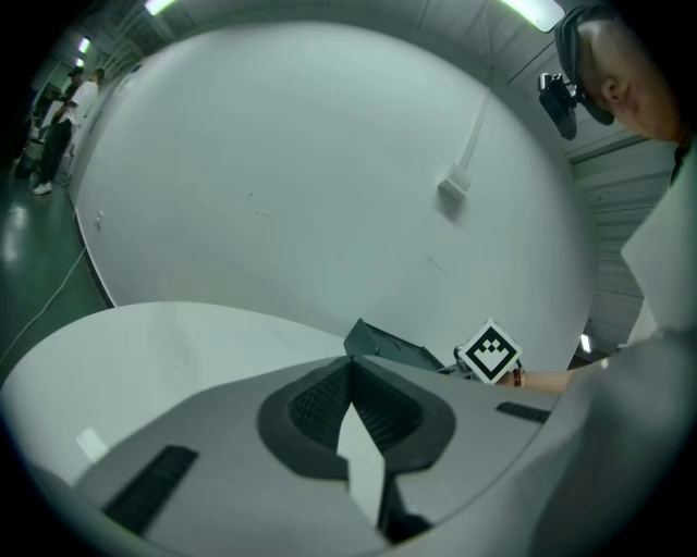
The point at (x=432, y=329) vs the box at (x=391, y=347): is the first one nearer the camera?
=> No
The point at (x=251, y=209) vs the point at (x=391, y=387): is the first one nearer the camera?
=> No
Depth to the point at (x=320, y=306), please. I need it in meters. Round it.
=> 0.46
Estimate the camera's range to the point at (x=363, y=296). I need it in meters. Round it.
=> 0.46
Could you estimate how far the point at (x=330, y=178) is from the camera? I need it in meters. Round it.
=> 0.43
